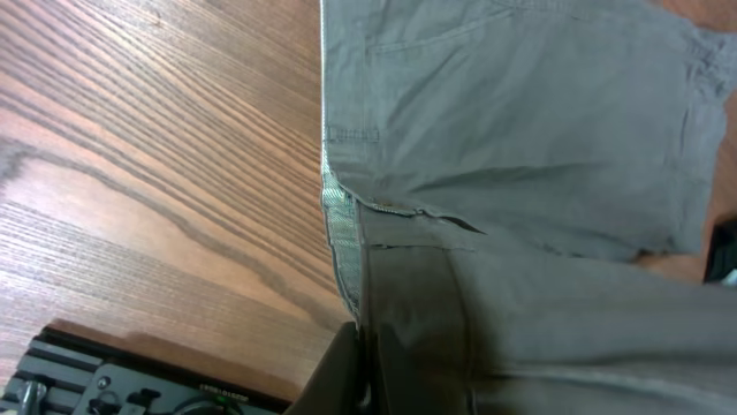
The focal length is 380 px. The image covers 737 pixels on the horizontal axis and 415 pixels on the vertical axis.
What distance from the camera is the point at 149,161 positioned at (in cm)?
29.2

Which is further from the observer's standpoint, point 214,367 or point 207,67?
point 214,367

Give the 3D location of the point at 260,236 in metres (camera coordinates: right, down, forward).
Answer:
(-0.096, 0.025, 0.329)

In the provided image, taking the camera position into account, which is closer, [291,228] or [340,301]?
[291,228]

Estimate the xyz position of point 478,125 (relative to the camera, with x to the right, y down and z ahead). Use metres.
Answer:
(0.106, -0.081, 0.363)

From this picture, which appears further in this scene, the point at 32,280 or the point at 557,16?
the point at 557,16

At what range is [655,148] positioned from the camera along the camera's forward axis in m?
0.439

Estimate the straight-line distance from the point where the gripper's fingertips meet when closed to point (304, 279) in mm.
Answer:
263

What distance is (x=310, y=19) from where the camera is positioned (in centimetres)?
30.6

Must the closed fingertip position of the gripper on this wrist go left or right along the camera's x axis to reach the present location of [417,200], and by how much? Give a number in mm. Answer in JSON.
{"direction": "right", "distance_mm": 45}

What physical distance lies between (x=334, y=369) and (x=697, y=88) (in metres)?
0.573

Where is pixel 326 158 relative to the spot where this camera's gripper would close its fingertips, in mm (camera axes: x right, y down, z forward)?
(-37, -77, 232)

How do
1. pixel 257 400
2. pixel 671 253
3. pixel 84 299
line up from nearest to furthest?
pixel 84 299 → pixel 257 400 → pixel 671 253

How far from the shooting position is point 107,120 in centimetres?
27.8

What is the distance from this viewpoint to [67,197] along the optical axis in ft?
0.919

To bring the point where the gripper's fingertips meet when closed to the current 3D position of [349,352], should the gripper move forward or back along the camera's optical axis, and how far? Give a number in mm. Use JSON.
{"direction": "back", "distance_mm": 20}

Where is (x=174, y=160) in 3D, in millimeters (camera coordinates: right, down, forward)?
(-156, -38, 297)

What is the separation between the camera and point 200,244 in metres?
0.316

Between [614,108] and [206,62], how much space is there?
417mm

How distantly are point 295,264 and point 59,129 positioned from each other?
0.676 feet

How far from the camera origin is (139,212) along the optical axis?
297mm

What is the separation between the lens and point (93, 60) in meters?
0.268

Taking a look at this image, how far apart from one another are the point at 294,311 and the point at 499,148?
257 mm

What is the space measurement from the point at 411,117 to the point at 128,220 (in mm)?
253

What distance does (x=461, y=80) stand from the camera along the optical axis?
350 mm

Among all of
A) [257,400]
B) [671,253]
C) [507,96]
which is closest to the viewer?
[257,400]

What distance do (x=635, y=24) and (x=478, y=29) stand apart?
0.196 metres
